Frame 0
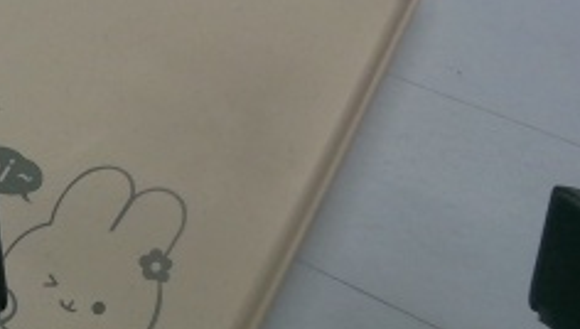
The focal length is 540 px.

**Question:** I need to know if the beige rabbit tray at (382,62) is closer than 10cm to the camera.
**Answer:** no

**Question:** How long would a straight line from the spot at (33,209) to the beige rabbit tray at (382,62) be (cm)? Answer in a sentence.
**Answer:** My estimate is 15.0cm.

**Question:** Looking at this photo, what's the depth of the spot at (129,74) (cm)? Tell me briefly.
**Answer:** Looks like 22.2cm.

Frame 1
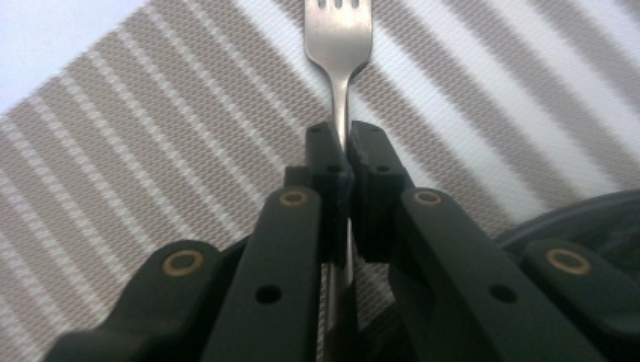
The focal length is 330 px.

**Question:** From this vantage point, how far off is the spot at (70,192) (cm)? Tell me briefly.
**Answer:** Somewhere near 10.8cm.

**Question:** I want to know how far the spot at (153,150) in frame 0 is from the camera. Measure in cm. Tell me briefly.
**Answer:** Looks like 20.6cm.

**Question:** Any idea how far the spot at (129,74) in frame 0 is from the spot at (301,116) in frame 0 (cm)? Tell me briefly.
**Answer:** Roughly 7.5cm.

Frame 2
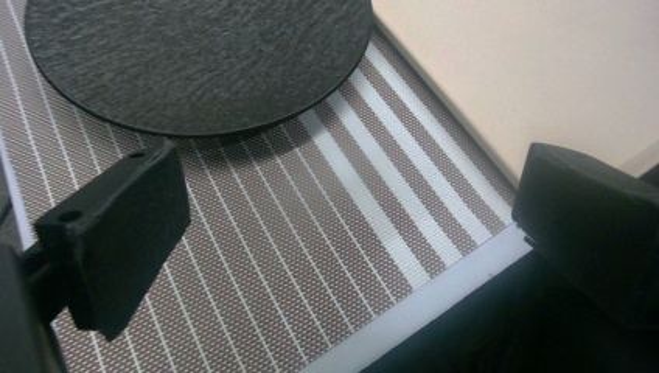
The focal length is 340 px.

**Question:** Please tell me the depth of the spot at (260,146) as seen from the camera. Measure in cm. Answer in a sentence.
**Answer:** It's about 19.9cm away.

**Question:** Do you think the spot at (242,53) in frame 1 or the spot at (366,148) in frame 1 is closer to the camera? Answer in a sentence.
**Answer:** The spot at (366,148) in frame 1 is nearer the lens.

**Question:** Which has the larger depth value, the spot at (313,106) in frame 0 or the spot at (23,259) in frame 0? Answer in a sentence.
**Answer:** It's the spot at (313,106) in frame 0.

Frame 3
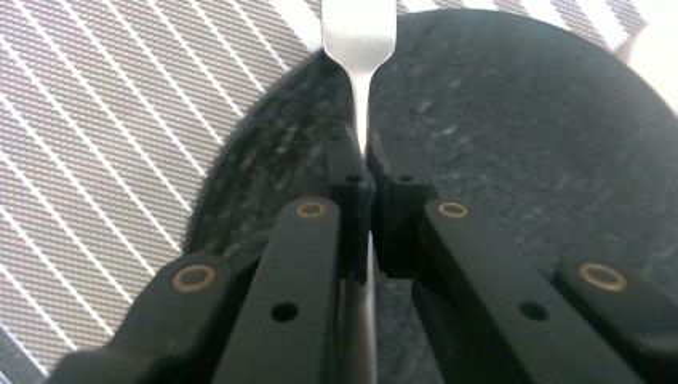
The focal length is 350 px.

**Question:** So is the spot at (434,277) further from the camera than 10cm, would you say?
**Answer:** no

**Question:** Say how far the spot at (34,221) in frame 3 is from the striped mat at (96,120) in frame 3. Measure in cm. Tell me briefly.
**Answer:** Just about 4.2cm.

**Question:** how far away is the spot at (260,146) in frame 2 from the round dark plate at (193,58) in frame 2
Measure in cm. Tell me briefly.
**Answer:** Estimated: 7.4cm.

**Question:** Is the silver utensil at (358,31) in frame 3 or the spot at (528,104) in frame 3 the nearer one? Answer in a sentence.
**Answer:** The silver utensil at (358,31) in frame 3 sits closer.

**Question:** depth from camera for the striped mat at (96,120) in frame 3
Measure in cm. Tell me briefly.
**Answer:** Around 12.6cm.

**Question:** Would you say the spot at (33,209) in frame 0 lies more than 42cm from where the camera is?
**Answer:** no

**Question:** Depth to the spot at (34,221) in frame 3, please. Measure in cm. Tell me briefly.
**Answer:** Roughly 12.3cm.

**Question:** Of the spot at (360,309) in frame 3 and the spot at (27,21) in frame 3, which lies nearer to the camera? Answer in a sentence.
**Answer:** The spot at (360,309) in frame 3 is closer to the camera.

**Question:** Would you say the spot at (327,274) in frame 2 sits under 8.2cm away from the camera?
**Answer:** no

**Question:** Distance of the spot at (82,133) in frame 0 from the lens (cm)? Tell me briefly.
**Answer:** Around 20.8cm.

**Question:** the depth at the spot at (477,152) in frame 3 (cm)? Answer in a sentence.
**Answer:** The depth is 13.5cm.

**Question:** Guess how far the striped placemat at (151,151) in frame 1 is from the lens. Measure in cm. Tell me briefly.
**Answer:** Roughly 11.0cm.

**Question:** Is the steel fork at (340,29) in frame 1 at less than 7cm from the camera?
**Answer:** no

